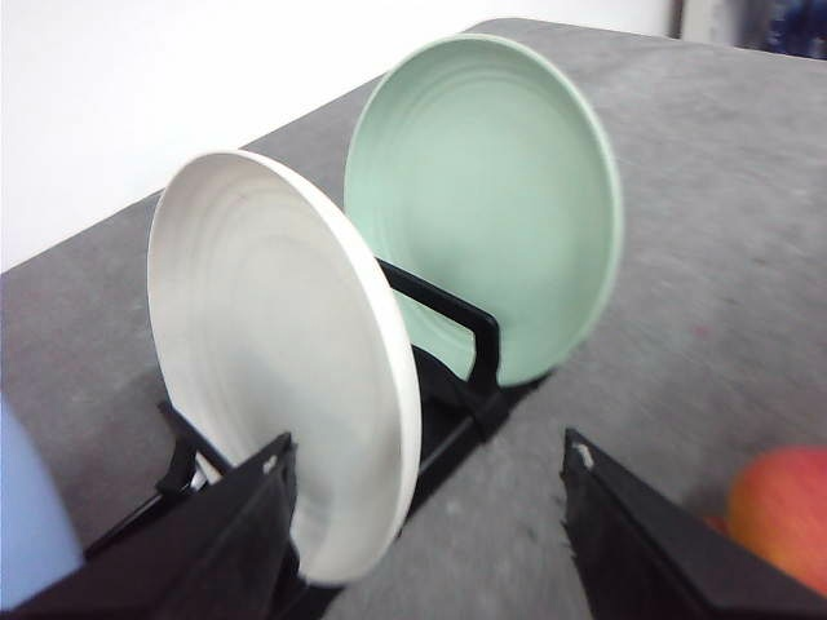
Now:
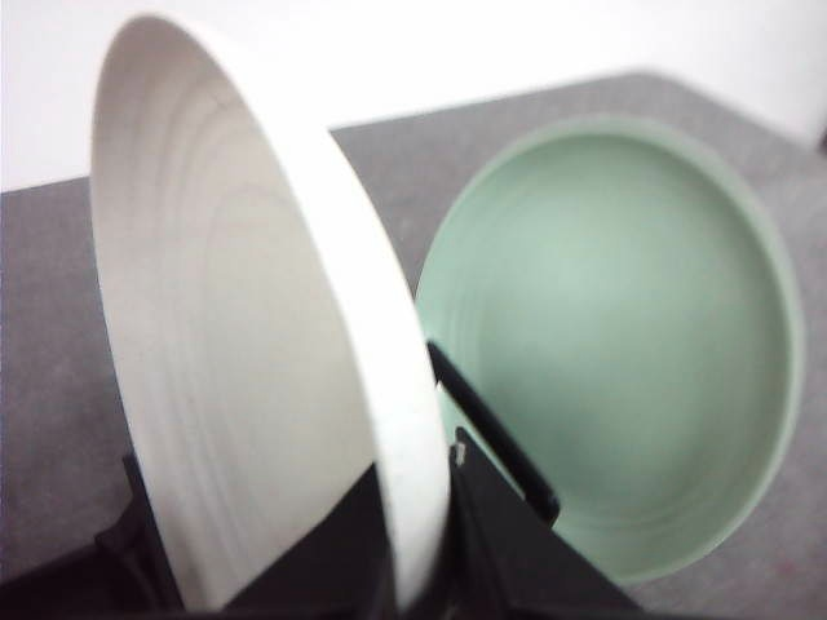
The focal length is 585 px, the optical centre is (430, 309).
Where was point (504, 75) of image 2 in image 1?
[368, 58]
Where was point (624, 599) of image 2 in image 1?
on the gripper
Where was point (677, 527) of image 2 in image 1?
[586, 303]
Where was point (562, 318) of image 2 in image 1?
[462, 200]
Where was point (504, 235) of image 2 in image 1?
[396, 156]
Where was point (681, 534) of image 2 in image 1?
[589, 305]
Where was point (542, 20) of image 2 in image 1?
[382, 0]
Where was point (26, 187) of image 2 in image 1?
out of view
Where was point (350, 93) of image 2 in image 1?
[241, 115]
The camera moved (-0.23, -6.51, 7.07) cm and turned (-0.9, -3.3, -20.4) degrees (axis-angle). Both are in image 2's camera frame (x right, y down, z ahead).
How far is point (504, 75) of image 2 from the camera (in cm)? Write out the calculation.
In image 1: (368, 58)
Lens distortion: small
Corrected for the turn = (368, 58) rotated by (0.9, 3.3, 20.4) degrees = (494, 47)
Disparity in y = 47 - 75 = -28 px
Pixels from centre = 47 - 309 = -262 px
Depth = (focal length · move down - pixels from centre · move ahead) / disparity = (585 · (-6.51) - (-262) · 7.07) / (-28) = (-3808.35 - (-1852.34)) / (-28) = -1956.01 / (-28) = 69.9 cm
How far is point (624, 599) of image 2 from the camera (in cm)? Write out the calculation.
In image 1: it moves with the camera, so can't triangulate
Estimated depth ≈ 7.1 cm
